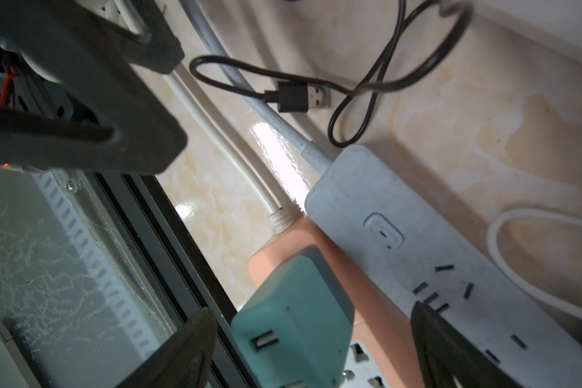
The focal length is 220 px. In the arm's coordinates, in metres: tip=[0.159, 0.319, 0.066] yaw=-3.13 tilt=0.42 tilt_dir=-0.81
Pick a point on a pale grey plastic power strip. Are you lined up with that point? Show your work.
Pale grey plastic power strip: at (409, 250)
Going straight down, the gripper lands at: (314, 322)
Error right in the picture ~ 0.038 m
Error up in the picture ~ 0.024 m
Picture right, in the arm's axes = (cos(yaw), sin(yaw)) = (cos(-3.13), sin(-3.13)) = (-1.000, -0.012)
Picture up, in the arm's axes = (-sin(yaw), cos(yaw)) = (0.012, -1.000)
Move = error right * picture right + error up * picture up = 0.038 * (-1.000, -0.012) + 0.024 * (0.012, -1.000) = (-0.038, -0.024) m
New position = tip + move = (0.159, 0.319) + (-0.038, -0.024) = (0.121, 0.295) m
Length of the move = sqrt((-0.038)**2 + (-0.024)**2) = 0.045 m
Lined up (within 0.02 m)? 0.045 >= 0.02, so no
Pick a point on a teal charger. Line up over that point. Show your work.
Teal charger: at (291, 327)
Going straight down, the gripper lands at: (314, 322)
Error right in the picture ~ -0.003 m
Error up in the picture ~ 0.011 m (measured parallel to the ground, though from here the point appears below the landing spot)
Picture right, in the arm's axes = (cos(yaw), sin(yaw)) = (cos(-3.13), sin(-3.13)) = (-1.000, -0.012)
Picture up, in the arm's axes = (-sin(yaw), cos(yaw)) = (0.012, -1.000)
Move = error right * picture right + error up * picture up = -0.003 * (-1.000, -0.012) + 0.011 * (0.012, -1.000) = (0.003, -0.011) m
New position = tip + move = (0.159, 0.319) + (0.003, -0.011) = (0.162, 0.308) m
Length of the move = sqrt(0.003**2 + (-0.011)**2) = 0.011 m
Lined up to begin with (within 0.02 m)? 0.011 < 0.02, so yes
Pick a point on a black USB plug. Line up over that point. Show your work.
Black USB plug: at (296, 97)
Going straight down, the gripper lands at: (314, 322)
Error right in the picture ~ -0.022 m
Error up in the picture ~ 0.093 m
Picture right, in the arm's axes = (cos(yaw), sin(yaw)) = (cos(-3.13), sin(-3.13)) = (-1.000, -0.012)
Picture up, in the arm's axes = (-sin(yaw), cos(yaw)) = (0.012, -1.000)
Move = error right * picture right + error up * picture up = -0.022 * (-1.000, -0.012) + 0.093 * (0.012, -1.000) = (0.023, -0.093) m
New position = tip + move = (0.159, 0.319) + (0.023, -0.093) = (0.182, 0.226) m
Length of the move = sqrt(0.023**2 + (-0.093)**2) = 0.096 m
Lined up to begin with (within 0.02 m)? 0.096 >= 0.02, so no
